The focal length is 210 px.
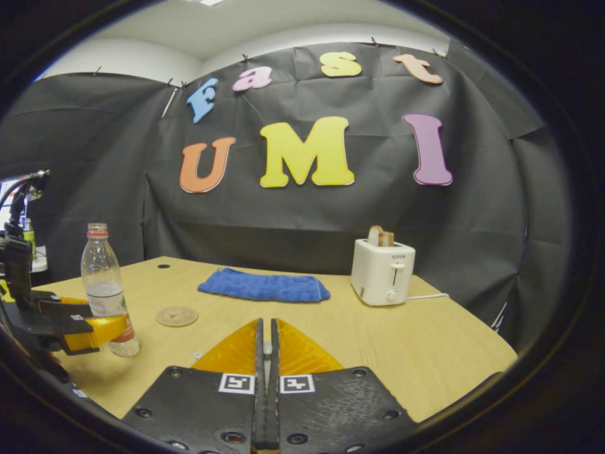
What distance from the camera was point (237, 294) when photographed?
0.47 metres

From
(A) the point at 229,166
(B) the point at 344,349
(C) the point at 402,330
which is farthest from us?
(A) the point at 229,166

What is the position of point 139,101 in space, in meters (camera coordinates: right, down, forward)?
(-0.998, -0.963, 0.714)

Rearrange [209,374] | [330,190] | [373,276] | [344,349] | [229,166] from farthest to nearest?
[229,166] → [330,190] → [373,276] → [344,349] → [209,374]

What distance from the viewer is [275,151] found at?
72.3 centimetres

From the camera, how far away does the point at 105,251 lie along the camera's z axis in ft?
0.53

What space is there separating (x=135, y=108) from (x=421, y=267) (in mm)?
1780

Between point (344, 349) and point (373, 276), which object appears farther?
point (373, 276)

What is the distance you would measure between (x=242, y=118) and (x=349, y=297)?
0.91 metres

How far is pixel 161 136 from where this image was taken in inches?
33.78

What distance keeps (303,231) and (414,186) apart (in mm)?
421

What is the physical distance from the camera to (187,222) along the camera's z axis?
789 millimetres

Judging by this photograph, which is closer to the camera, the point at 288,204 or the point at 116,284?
the point at 116,284

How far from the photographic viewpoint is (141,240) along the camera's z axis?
0.82m

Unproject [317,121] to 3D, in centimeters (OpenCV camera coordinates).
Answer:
(7.5, -45.4, 66.7)

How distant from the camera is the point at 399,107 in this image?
1.839ft

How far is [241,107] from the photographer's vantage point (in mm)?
763

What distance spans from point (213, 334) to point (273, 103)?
3.115 feet

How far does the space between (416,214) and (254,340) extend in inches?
25.61

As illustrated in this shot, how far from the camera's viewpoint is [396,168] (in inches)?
23.08

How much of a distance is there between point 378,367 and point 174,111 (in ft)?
5.10

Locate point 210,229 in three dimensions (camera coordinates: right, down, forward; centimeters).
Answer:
(-38.1, 1.2, 76.9)

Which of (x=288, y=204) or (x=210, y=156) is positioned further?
(x=210, y=156)
